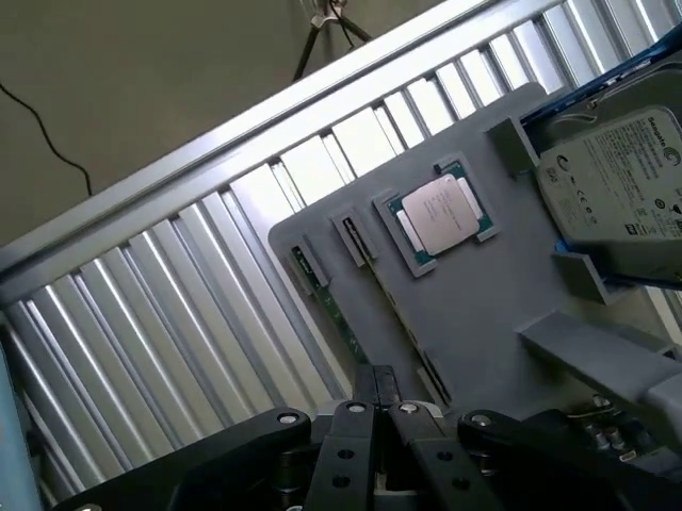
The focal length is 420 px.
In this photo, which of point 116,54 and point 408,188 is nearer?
point 408,188

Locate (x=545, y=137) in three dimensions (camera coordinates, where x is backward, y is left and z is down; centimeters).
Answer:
(-23.6, -11.6, -7.0)

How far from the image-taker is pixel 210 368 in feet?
0.975

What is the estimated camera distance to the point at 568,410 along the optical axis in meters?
0.284

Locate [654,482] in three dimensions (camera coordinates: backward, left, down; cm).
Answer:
(-7.7, -5.9, 4.1)

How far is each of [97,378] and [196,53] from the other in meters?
1.045

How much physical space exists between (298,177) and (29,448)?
26.7 centimetres

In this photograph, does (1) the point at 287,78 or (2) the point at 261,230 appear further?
(1) the point at 287,78

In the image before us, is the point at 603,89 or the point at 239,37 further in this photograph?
the point at 239,37

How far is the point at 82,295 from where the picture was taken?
0.294m

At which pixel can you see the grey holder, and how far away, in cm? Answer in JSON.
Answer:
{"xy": [481, 286], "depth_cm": 28.4}

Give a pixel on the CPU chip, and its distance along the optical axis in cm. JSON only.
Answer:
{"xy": [439, 211], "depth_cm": 26.5}

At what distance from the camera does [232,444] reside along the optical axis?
3.58 inches

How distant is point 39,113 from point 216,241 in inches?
46.24

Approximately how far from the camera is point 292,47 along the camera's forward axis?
109.1 cm

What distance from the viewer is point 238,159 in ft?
0.938

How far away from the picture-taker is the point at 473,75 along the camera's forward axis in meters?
0.280

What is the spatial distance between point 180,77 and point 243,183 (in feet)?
3.263

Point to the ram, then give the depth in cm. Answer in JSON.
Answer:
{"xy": [333, 311], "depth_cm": 26.9}

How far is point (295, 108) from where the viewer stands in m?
0.283
